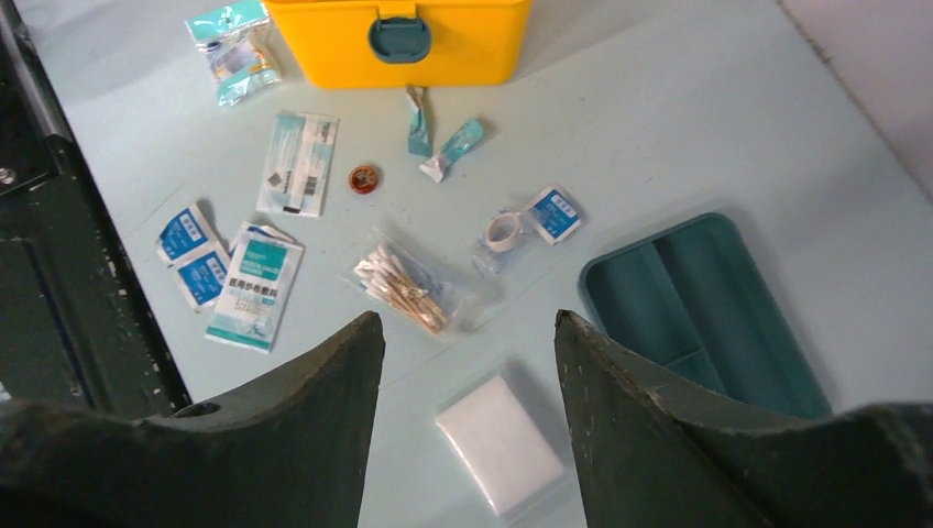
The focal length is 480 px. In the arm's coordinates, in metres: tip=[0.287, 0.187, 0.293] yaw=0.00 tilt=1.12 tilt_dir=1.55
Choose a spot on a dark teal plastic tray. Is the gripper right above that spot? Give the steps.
Dark teal plastic tray: pixel (678, 299)
Going straight down, the gripper lands at: (459, 356)
Error right in the picture ≈ 0.192 m
Error up in the picture ≈ 0.047 m
Picture right, in the arm's axes = (cos(yaw), sin(yaw)) = (cos(0.00), sin(0.00)) = (1.000, 0.000)
Picture up, in the arm's axes = (-sin(yaw), cos(yaw)) = (0.000, 1.000)
Move = error right × picture right + error up × picture up = 0.192 × (1.000, 0.000) + 0.047 × (0.000, 1.000) = (0.192, 0.047) m
New position = tip + move = (0.287, 0.187) + (0.192, 0.047) = (0.479, 0.234) m
Length of the move = √(0.192² + 0.047²) = 0.198 m
Lined up (within 0.02 m)? 0.198 ≥ 0.02, so no
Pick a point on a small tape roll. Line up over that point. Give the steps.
Small tape roll: pixel (503, 231)
Going straight down, the gripper lands at: (459, 356)
Error right in the picture ≈ 0.041 m
Error up in the picture ≈ 0.115 m
Picture right, in the arm's axes = (cos(yaw), sin(yaw)) = (cos(0.00), sin(0.00)) = (1.000, 0.000)
Picture up, in the arm's axes = (-sin(yaw), cos(yaw)) = (0.000, 1.000)
Move = error right × picture right + error up × picture up = 0.041 × (1.000, 0.000) + 0.115 × (0.000, 1.000) = (0.041, 0.115) m
New position = tip + move = (0.287, 0.187) + (0.041, 0.115) = (0.328, 0.302) m
Length of the move = √(0.041² + 0.115²) = 0.122 m
Lined up to begin with (within 0.02 m)? 0.122 ≥ 0.02, so no
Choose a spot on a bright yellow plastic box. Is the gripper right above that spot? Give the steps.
Bright yellow plastic box: pixel (338, 41)
Going straight down, the gripper lands at: (459, 356)
Error right in the picture ≈ -0.104 m
Error up in the picture ≈ 0.258 m
Picture right, in the arm's axes = (cos(yaw), sin(yaw)) = (cos(0.00), sin(0.00)) = (1.000, 0.000)
Picture up, in the arm's axes = (-sin(yaw), cos(yaw)) = (0.000, 1.000)
Move = error right × picture right + error up × picture up = -0.104 × (1.000, 0.000) + 0.258 × (0.000, 1.000) = (-0.104, 0.258) m
New position = tip + move = (0.287, 0.187) + (-0.104, 0.258) = (0.183, 0.445) m
Length of the move = √((-0.104)² + 0.258²) = 0.278 m
Lined up (within 0.02 m)? 0.278 ≥ 0.02, so no
